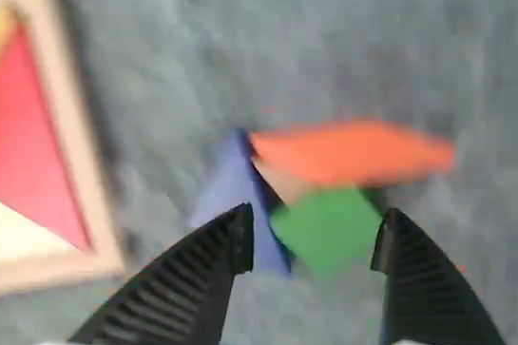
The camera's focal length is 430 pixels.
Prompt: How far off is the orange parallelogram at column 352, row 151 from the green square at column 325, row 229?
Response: Close to 3.2 cm.

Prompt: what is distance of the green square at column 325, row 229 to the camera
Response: The depth is 16.6 cm.

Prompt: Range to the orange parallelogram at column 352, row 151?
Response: Roughly 15.9 cm from the viewpoint.

